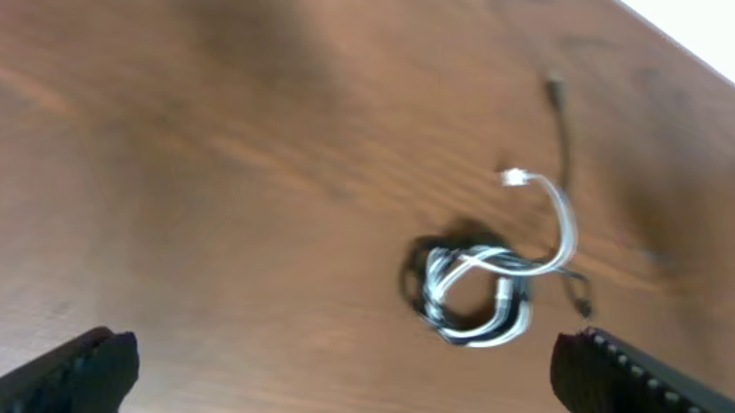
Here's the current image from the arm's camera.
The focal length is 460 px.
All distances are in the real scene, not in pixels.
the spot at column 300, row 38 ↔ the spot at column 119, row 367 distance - 0.302 m
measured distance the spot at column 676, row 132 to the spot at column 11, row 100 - 0.700 m
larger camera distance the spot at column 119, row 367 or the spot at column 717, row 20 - the spot at column 717, row 20
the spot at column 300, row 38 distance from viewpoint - 0.346 m
